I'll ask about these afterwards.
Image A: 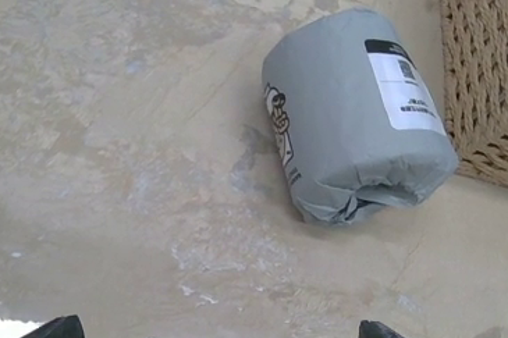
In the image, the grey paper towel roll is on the right.
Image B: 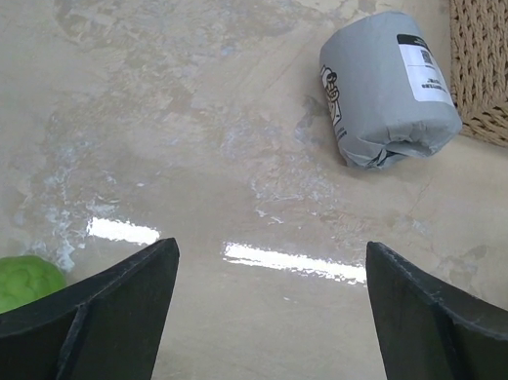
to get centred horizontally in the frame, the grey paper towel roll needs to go left.
